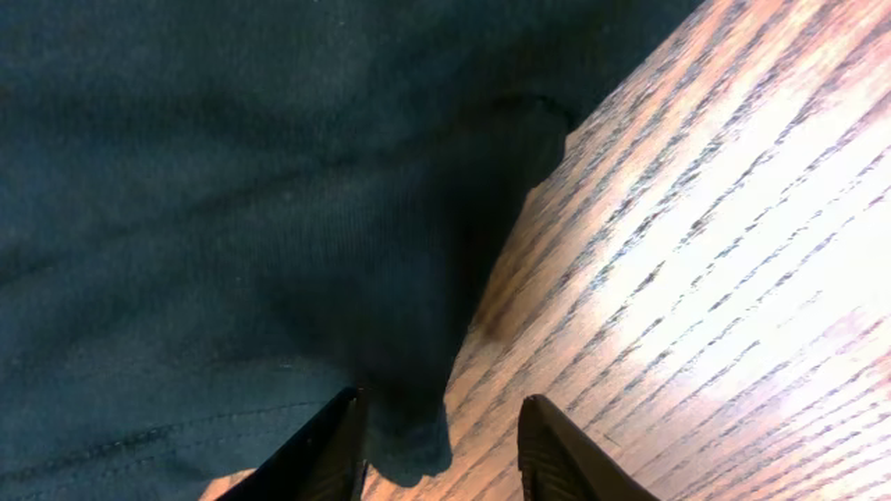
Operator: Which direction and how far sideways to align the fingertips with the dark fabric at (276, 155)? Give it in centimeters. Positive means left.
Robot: 3.6
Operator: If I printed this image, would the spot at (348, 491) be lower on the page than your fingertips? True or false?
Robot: True.
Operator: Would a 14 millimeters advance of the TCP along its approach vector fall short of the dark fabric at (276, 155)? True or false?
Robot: True.
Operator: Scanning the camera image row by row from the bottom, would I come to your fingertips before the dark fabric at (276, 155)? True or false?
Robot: True.
